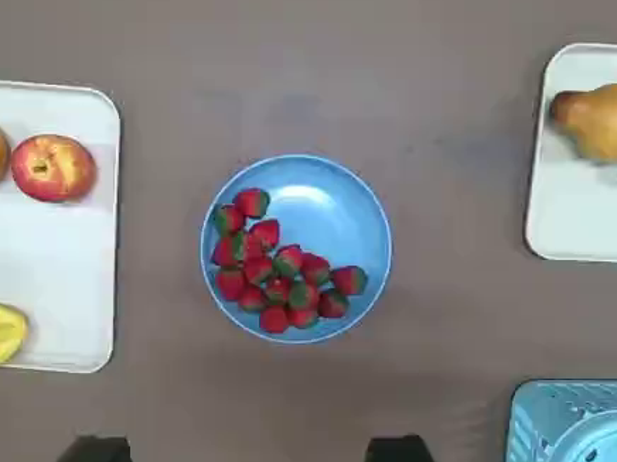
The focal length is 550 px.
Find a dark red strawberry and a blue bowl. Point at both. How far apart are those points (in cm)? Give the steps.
Dark red strawberry: at (252, 201), depth ~ 55.4 cm
Blue bowl: at (329, 214), depth ~ 58.3 cm
Offset across the image ~ 8.0 cm
Depth offset = 58.3 - 55.4 = 2.9 cm
Straight-line distance = sqrt(offset across the image**2 + depth offset**2) = sqrt(8.0**2 + 2.9**2) = 8.5 cm
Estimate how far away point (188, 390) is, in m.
0.624
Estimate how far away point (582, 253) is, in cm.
59.1
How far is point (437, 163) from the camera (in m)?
0.576
